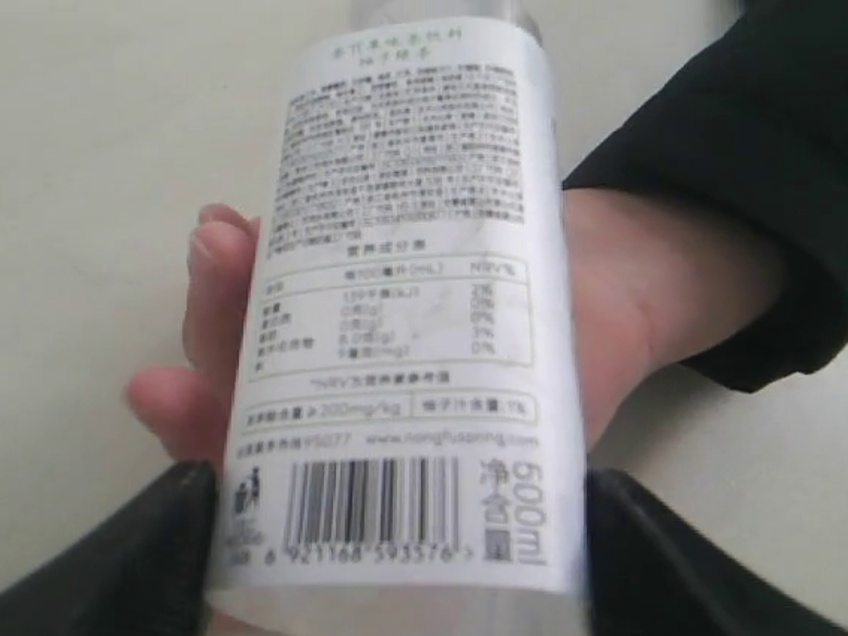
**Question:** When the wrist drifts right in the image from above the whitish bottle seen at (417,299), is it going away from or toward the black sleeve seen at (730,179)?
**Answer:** Toward

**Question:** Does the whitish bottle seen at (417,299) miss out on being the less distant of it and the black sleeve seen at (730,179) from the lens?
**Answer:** No

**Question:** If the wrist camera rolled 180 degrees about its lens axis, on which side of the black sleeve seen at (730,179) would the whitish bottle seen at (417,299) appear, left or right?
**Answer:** Right

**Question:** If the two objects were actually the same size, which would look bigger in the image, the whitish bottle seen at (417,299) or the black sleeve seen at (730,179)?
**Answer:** The whitish bottle

